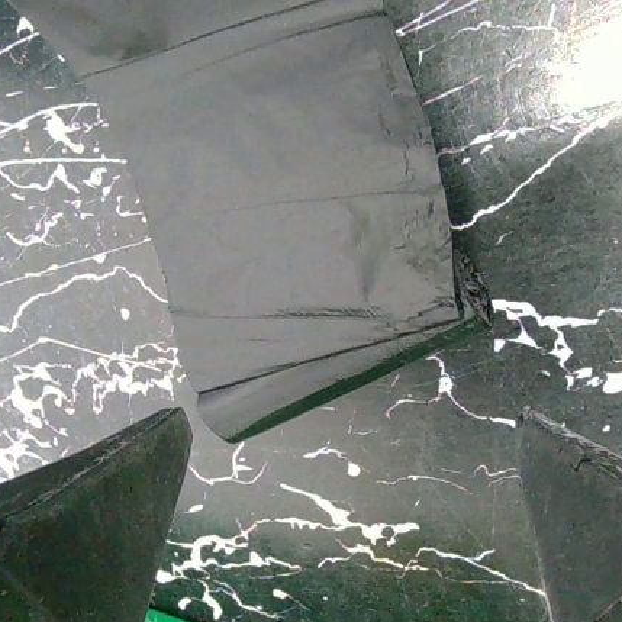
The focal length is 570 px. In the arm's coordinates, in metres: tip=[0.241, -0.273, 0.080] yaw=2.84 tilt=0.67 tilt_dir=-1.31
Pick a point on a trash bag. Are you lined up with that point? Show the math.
Trash bag: pixel (268, 123)
Going straight down, the gripper lands at: (418, 357)
Offset right in the image ≈ -0.058 m
Offset up in the image ≈ 0.080 m
Image right, in the arm's axes = (cos(yaw), sin(yaw)) = (cos(2.84), sin(2.84)) = (-0.955, 0.297)
Image up, in the arm's axes = (-sin(yaw), cos(yaw)) = (-0.297, -0.955)
Move = offset right · image right + offset up · image up = -0.058 · (-0.955, 0.297) + 0.080 · (-0.297, -0.955) = (0.032, -0.094) m
Target = tip + move = (0.241, -0.273) + (0.032, -0.094) = (0.273, -0.367) m
Distance to move = √(0.032² + (-0.094)²) = 0.099 m
Lined up (within 0.02 m)? 0.099 ≥ 0.02, so no
